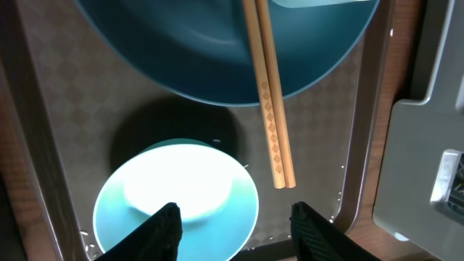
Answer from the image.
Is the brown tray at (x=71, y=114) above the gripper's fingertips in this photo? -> Yes
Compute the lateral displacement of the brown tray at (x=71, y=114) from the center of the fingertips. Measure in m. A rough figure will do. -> Left by 0.12 meters
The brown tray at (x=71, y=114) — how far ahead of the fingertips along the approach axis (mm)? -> Around 93 millimeters
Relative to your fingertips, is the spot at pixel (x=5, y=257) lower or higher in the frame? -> Lower
